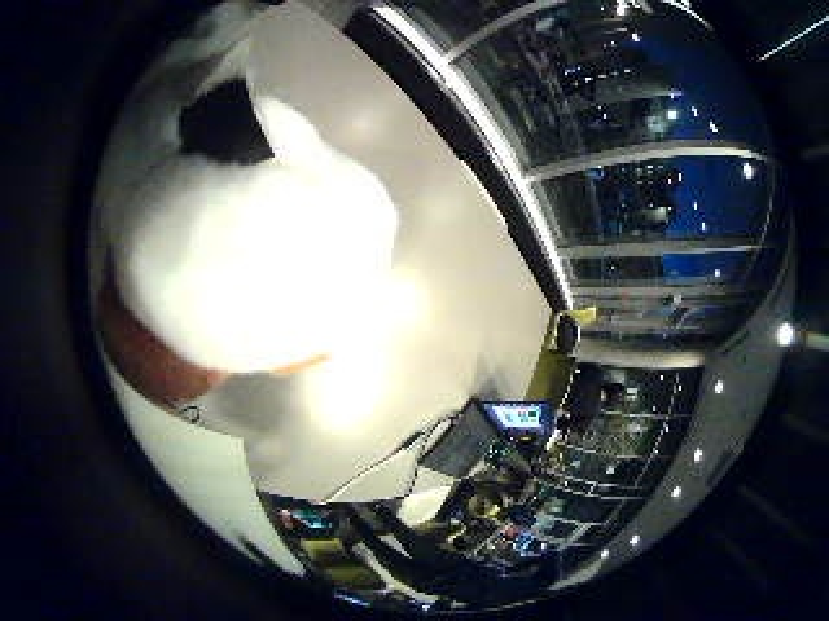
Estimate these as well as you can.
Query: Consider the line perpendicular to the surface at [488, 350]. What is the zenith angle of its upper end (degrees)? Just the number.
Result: 0
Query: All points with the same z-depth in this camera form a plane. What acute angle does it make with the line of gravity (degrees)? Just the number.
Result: 53
